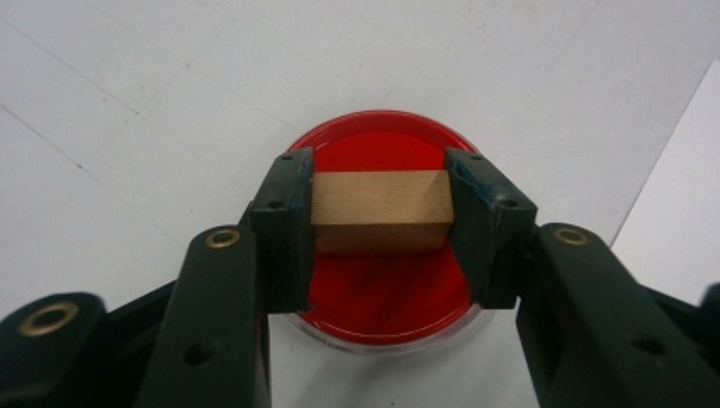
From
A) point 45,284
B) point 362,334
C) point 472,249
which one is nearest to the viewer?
point 472,249

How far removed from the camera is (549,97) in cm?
14.2

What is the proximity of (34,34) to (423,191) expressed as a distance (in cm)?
20.4

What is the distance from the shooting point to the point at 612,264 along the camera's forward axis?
0.062 meters

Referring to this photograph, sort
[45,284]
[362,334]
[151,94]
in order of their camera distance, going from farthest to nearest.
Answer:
1. [151,94]
2. [45,284]
3. [362,334]

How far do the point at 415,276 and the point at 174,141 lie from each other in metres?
0.108

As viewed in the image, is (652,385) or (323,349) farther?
(323,349)

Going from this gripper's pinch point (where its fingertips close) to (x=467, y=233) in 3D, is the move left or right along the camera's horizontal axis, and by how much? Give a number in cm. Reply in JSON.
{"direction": "right", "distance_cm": 1.9}

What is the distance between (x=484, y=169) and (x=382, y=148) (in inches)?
1.80

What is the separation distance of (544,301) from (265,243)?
53 millimetres

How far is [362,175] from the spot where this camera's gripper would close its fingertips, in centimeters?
1.9

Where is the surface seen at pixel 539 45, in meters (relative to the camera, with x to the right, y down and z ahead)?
(0.074, -0.066, 0.152)

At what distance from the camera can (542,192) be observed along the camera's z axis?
0.421 feet

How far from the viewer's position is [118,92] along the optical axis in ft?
0.516

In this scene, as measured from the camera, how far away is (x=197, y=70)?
0.521ft

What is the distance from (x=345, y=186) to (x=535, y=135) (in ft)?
0.285

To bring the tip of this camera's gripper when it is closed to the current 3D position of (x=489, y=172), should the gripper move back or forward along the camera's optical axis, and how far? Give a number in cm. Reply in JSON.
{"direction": "back", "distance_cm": 2.4}

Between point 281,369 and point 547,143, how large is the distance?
0.121 metres

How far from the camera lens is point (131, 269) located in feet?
0.420

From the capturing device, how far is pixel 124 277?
127 millimetres

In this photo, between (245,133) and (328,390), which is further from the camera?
(245,133)

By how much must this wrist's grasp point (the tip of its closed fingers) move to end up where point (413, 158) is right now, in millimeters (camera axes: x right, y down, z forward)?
(13, -10, 15)

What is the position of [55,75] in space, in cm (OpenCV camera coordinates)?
(-13.6, -5.7, 16.3)

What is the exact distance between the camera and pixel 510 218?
6.9cm

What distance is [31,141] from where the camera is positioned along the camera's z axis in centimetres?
15.1

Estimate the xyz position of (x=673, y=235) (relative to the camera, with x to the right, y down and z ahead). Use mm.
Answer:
(103, 10, 120)

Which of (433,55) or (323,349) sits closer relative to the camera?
(323,349)
